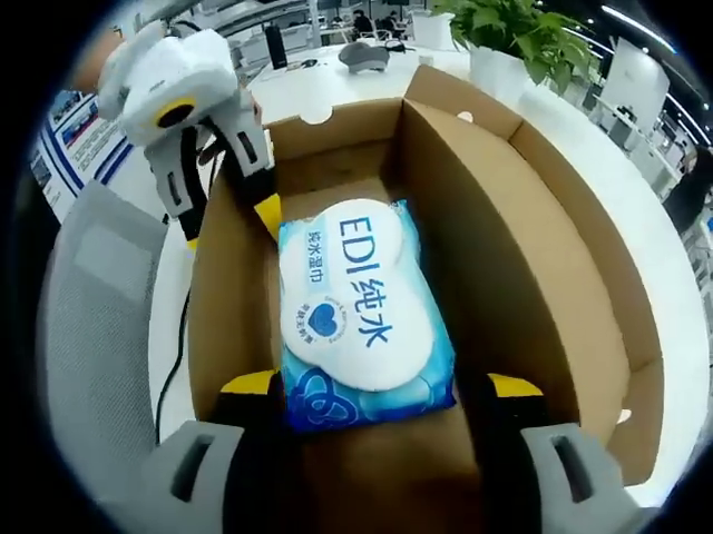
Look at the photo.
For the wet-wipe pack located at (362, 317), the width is 8.0 centimeters.
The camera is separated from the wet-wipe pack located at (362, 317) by 10.7 centimeters.
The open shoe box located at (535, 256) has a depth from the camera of 9.0 centimeters.
